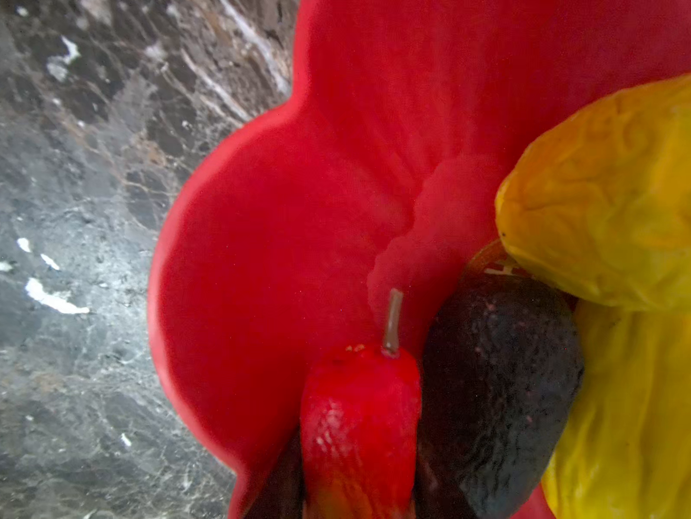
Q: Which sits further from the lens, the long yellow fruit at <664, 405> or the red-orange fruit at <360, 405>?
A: long yellow fruit
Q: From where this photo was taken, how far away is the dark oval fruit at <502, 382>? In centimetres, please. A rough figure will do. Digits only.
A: 9
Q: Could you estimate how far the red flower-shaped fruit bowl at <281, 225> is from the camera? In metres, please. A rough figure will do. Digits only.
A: 0.08
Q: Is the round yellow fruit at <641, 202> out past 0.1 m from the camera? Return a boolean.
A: False
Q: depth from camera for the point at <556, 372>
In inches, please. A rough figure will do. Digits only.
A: 3
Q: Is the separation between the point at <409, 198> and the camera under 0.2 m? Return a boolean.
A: True
